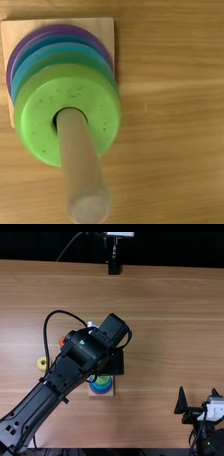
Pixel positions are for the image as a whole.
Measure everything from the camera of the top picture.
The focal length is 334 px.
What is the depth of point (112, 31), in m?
0.253
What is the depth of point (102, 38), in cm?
25.2
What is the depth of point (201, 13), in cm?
28.0
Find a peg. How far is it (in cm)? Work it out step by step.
Position in the image: (81, 166)
Endpoints: (62, 169), (99, 164)
Apparent span = √((99 - 62)² + (169 - 164)²) = 37 px
Real span ≈ 1.3 cm
Distance from the camera = focal length · real span / apparent span = 334 · 1.3 / 37 = 11.7 cm
